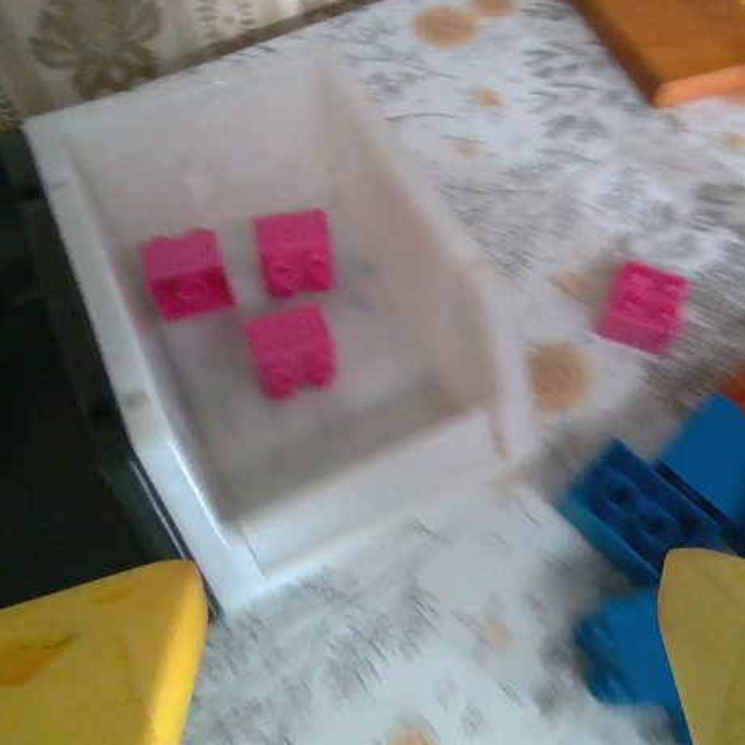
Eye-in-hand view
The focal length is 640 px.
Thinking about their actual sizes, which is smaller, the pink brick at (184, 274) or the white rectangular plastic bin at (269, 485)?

The pink brick.

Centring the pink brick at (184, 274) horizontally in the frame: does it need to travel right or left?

Right.

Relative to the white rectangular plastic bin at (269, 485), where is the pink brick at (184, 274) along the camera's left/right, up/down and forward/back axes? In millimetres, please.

Left by 36 mm; up by 83 mm; forward by 7 mm.

